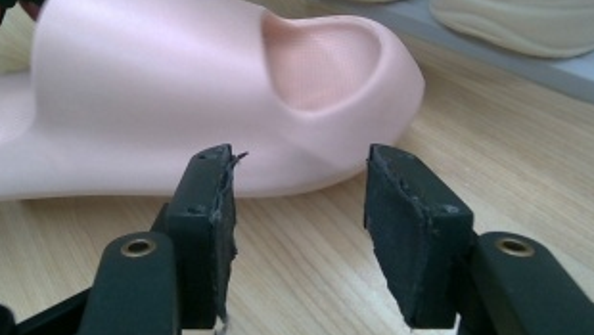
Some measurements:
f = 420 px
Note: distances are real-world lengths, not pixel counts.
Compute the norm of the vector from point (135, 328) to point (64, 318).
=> 1.9 centimetres.
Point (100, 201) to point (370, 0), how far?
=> 18.4 centimetres.
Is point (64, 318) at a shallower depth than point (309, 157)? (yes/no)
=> Yes.
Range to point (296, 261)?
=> 18.0 centimetres.
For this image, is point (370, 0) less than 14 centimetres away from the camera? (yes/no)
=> No.
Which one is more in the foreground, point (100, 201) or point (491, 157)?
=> Point (491, 157).
